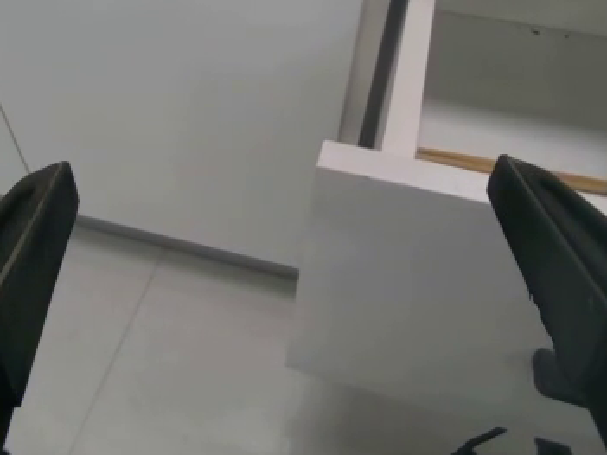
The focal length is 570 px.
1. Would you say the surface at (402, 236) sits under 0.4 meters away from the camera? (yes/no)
yes
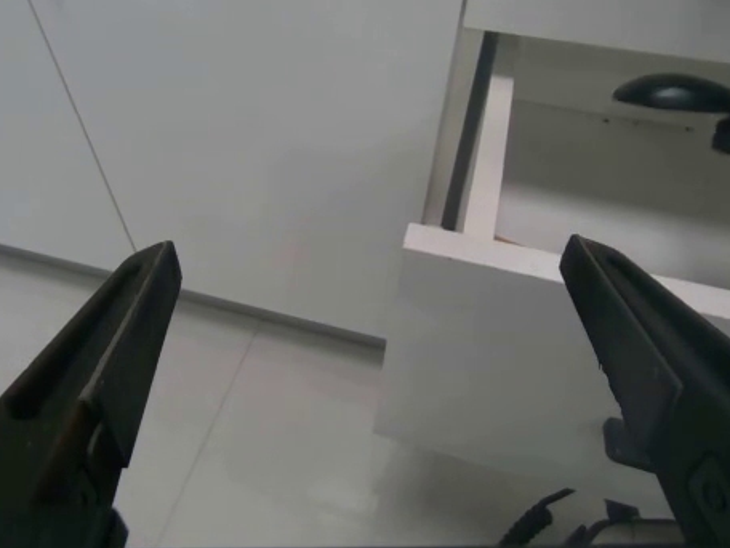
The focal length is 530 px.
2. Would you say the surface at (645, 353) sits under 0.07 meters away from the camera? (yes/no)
no
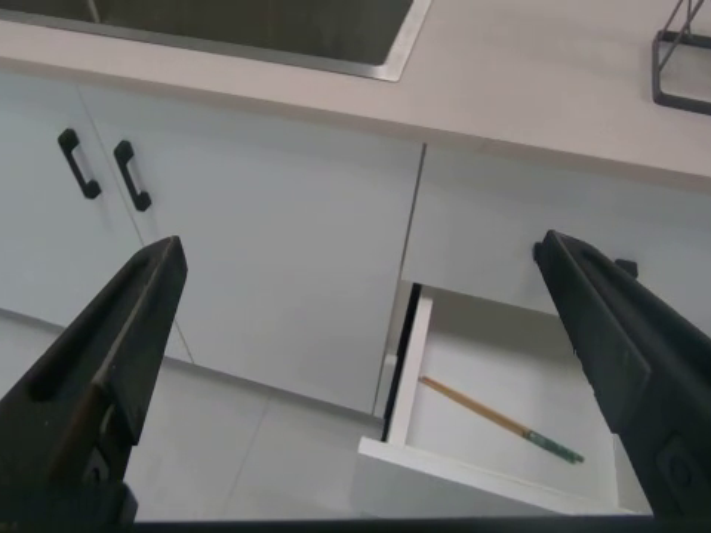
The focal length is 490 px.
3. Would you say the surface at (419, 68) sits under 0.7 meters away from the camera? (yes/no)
yes
